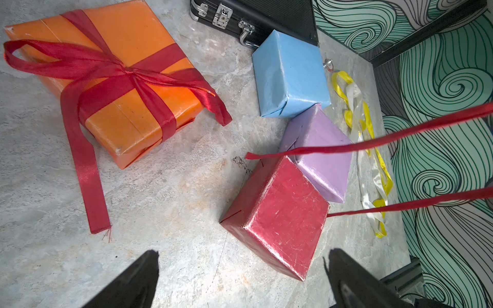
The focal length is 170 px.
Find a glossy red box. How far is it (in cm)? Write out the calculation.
Pixel: (276, 214)
Opposite edges: (242, 188), (319, 237)
Size in pixels = √((319 - 242)² + (237 - 188)²) = 91 px
Actual size ≈ 14.4 cm
Distance from the camera = focal length × actual size / size in pixels = 170 × 14.4 / 91 = 26.9 cm
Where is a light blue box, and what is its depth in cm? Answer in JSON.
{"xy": [288, 63], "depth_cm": 32.1}
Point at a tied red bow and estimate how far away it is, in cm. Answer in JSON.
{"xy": [83, 64], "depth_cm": 16.1}
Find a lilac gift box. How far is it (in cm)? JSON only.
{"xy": [310, 131], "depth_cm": 31.9}
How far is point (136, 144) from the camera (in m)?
0.179
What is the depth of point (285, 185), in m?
0.269
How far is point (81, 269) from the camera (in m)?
0.197
